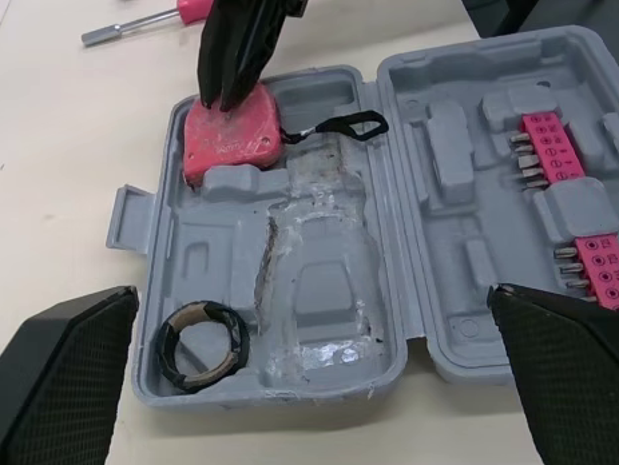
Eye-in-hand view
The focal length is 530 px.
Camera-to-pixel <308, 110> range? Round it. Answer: 0.33 m
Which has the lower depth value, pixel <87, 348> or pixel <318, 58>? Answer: Pixel <87, 348>
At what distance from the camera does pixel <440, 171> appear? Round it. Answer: 0.26 m
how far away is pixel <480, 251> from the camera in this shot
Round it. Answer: 0.24 m
